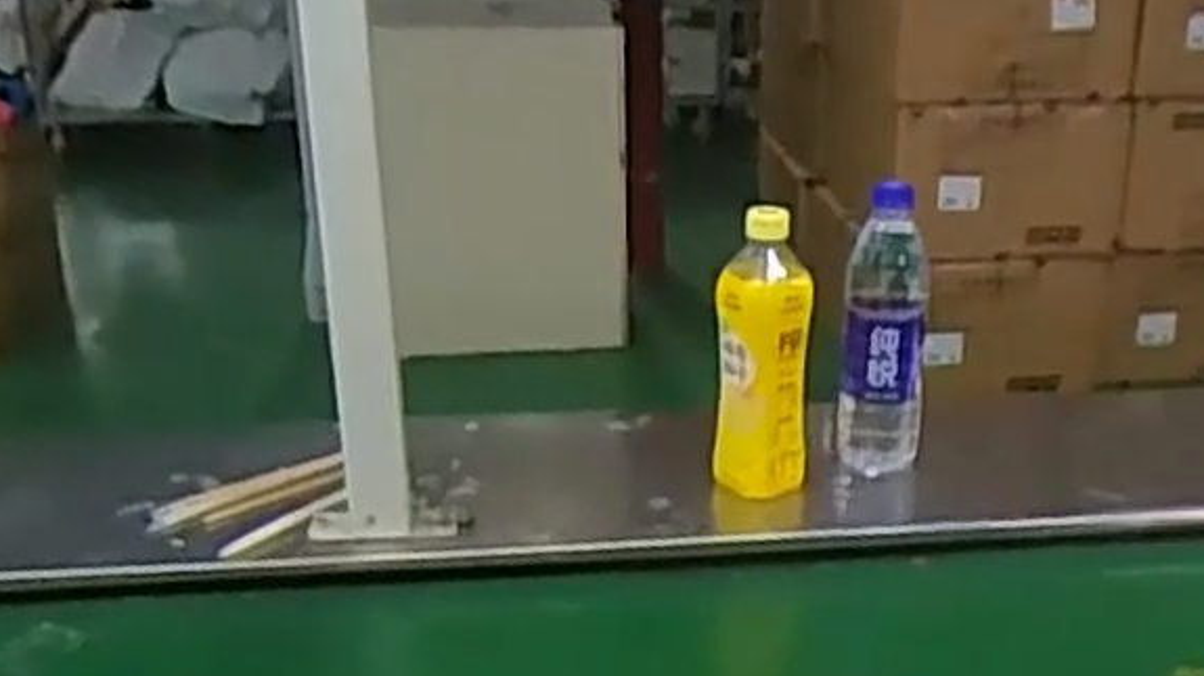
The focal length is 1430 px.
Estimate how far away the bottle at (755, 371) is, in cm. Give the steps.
Opposite edges: (764, 203), (761, 501)
True span ~ 21.8 cm
Apparent span = sqrt((764 - 761)**2 + (501 - 203)**2) = 298 px
Depth = focal length * true span / apparent span = 1430 * 21.8 / 298 = 104.6 cm
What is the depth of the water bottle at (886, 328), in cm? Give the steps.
Opposite edges: (890, 178), (875, 478)
True span ~ 23.6 cm
Apparent span = sqrt((890 - 875)**2 + (478 - 178)**2) = 300 px
Depth = focal length * true span / apparent span = 1430 * 23.6 / 300 = 112.5 cm
